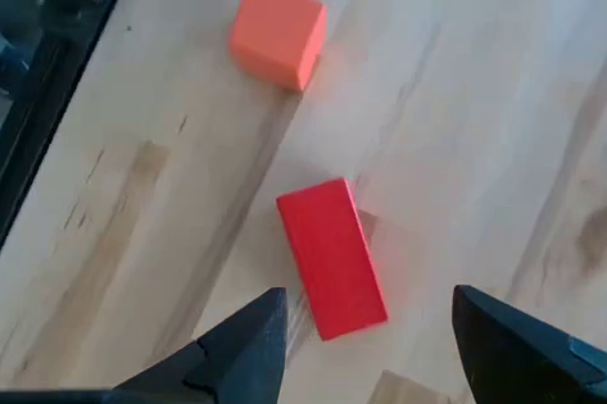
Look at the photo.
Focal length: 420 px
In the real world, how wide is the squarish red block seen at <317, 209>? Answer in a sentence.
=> The width across the squarish red block seen at <317, 209> works out to 1.1 inches.
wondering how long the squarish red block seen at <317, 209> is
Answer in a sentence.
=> A ruler laid along the squarish red block seen at <317, 209> would read about 2.4 inches.
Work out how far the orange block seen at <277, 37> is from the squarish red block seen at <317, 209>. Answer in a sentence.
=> In the real scene, the orange block seen at <277, 37> and the squarish red block seen at <317, 209> are separated by 2.7 inches, point to point.
